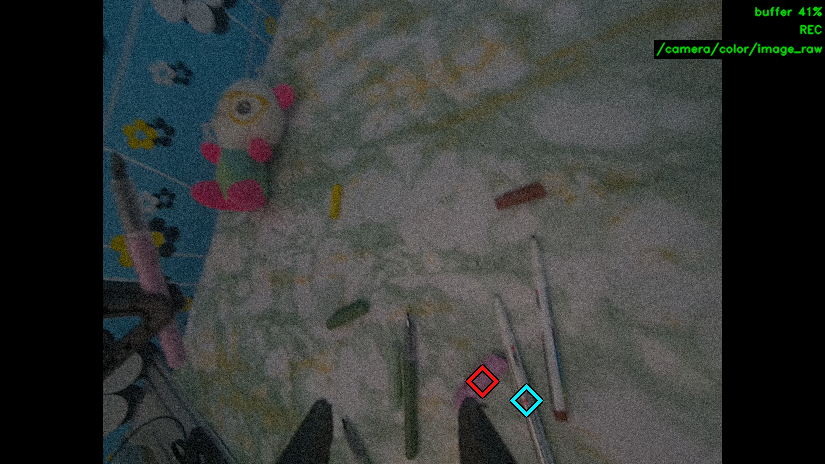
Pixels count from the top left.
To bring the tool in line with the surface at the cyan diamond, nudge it right.
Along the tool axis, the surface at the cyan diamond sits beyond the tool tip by 10 cm.
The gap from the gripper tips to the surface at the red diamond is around 20 cm.
